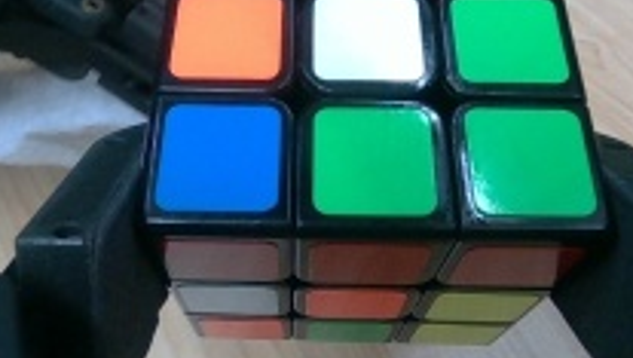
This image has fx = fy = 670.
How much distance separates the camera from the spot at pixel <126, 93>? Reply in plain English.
In this image, the depth of the spot at pixel <126, 93> is roughly 15.0cm.
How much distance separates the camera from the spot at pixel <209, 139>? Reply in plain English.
In this image, the depth of the spot at pixel <209, 139> is roughly 7.1cm.
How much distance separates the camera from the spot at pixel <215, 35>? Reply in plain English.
In this image, the depth of the spot at pixel <215, 35> is roughly 7.7cm.
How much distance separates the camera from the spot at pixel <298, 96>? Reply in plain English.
In this image, the depth of the spot at pixel <298, 96> is roughly 7.4cm.
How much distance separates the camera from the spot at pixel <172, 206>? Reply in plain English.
In this image, the depth of the spot at pixel <172, 206> is roughly 6.8cm.
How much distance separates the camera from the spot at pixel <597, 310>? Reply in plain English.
In this image, the depth of the spot at pixel <597, 310> is roughly 7.8cm.
